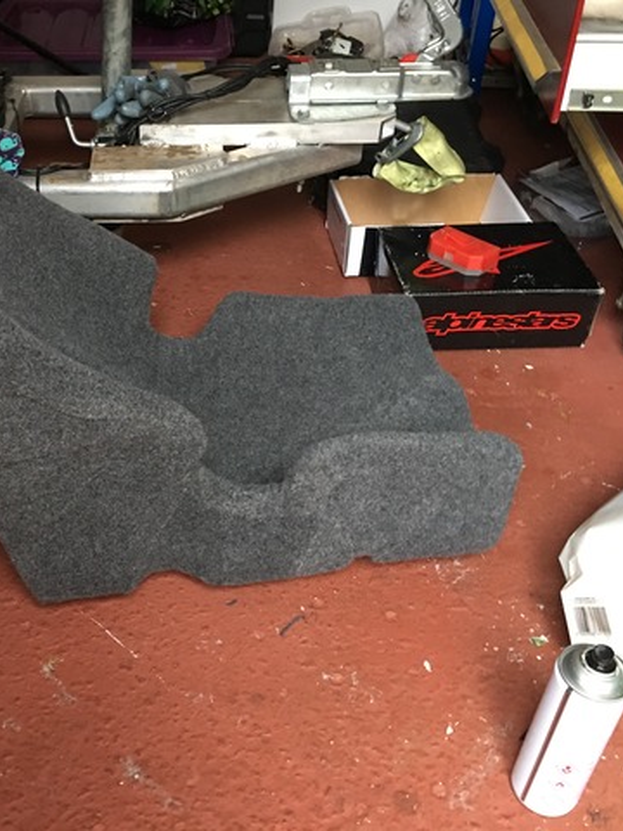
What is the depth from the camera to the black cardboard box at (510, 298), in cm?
165.9
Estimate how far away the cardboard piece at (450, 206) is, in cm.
185.1
